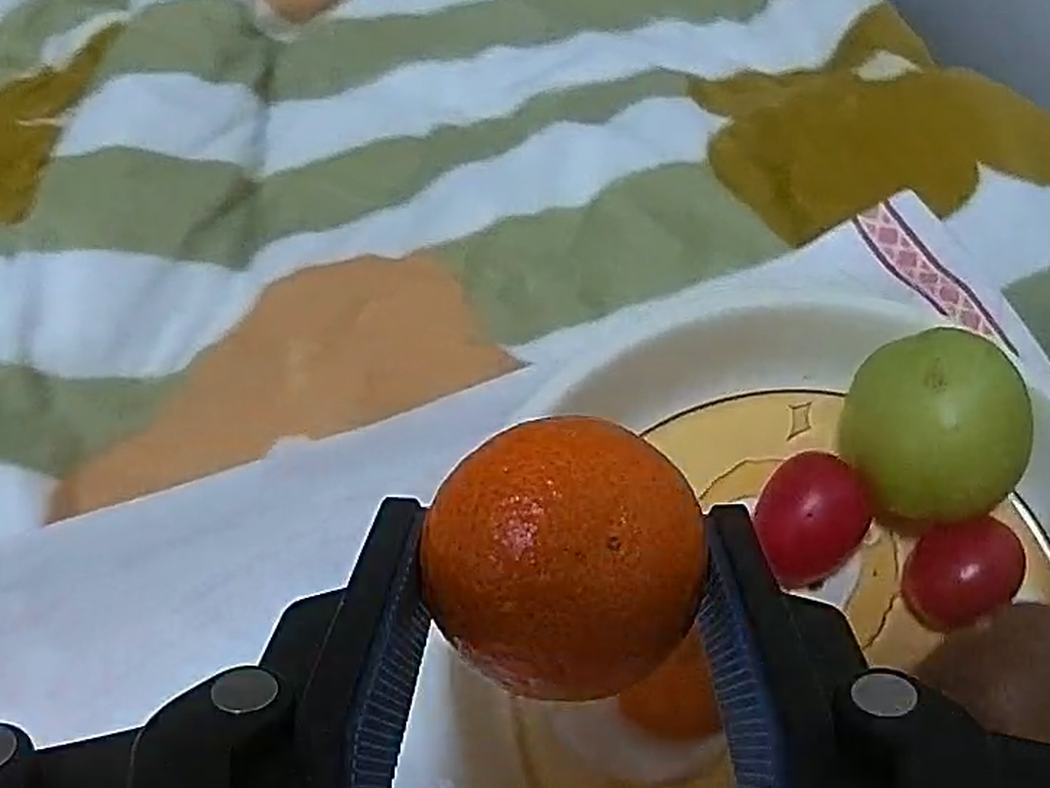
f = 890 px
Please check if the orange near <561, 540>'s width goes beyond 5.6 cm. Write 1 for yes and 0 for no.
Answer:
0
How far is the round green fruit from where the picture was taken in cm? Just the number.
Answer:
20.1
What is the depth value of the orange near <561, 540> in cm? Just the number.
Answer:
9.8
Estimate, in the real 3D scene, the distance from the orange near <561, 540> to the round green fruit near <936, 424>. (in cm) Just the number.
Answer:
13.7
